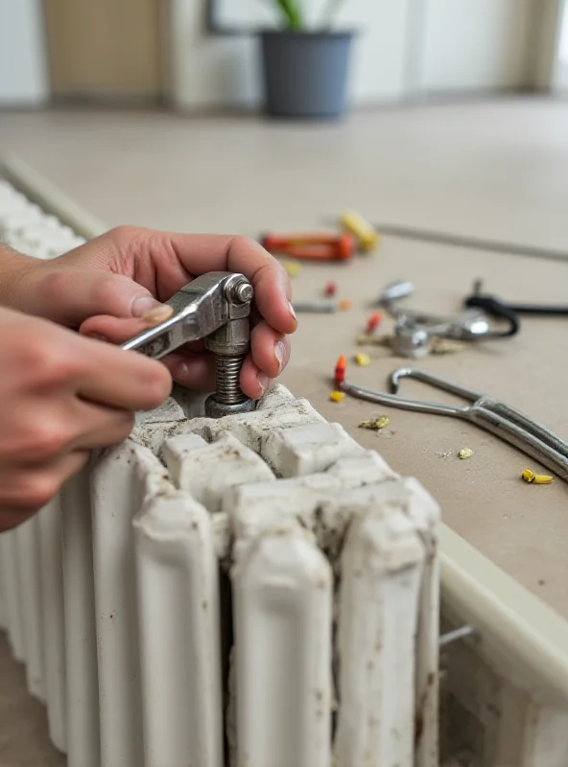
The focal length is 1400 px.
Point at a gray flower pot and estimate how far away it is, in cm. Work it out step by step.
Location: (305, 73)
Opposite edges: (285, 116), (324, 32)
Apparent span = √((324 − 285)² + (116 − 32)²) = 93 px
Physical span ≈ 22.0 cm
Depth = focal length × physical span / apparent span = 1400 × 22.0 / 93 = 331.2 cm
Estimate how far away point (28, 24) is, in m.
3.635
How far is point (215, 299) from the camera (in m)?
1.086
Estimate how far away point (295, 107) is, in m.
3.330
